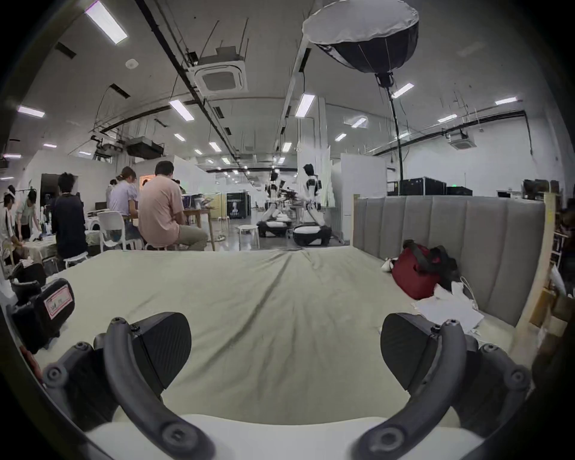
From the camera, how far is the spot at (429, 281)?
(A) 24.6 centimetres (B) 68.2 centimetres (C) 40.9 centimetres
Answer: C
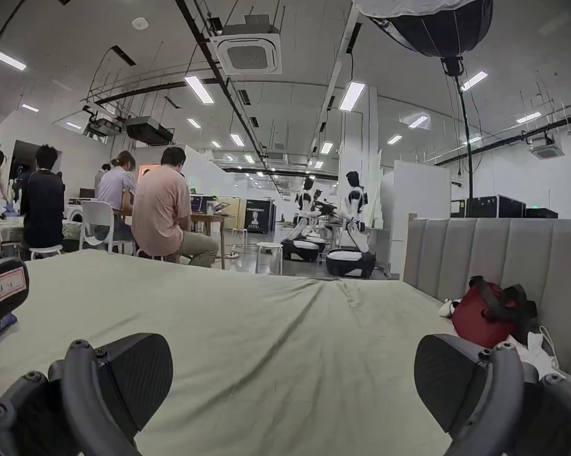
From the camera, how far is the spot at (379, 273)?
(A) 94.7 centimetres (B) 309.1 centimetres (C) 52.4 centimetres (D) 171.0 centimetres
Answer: B
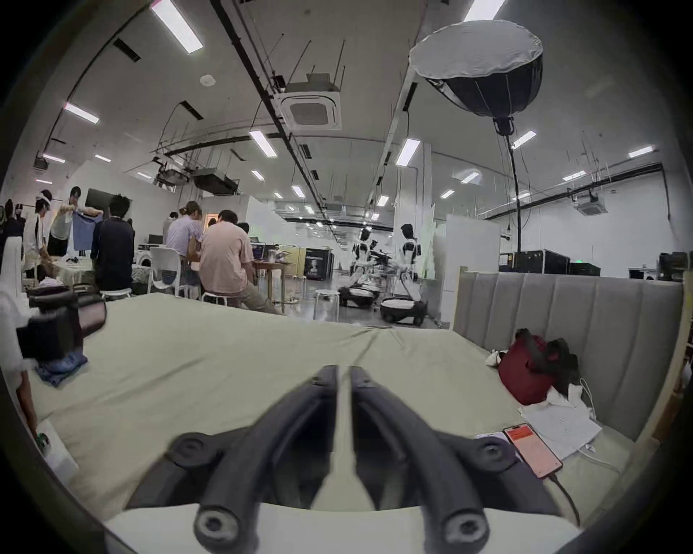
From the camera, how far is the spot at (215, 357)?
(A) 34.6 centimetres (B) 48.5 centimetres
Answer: B
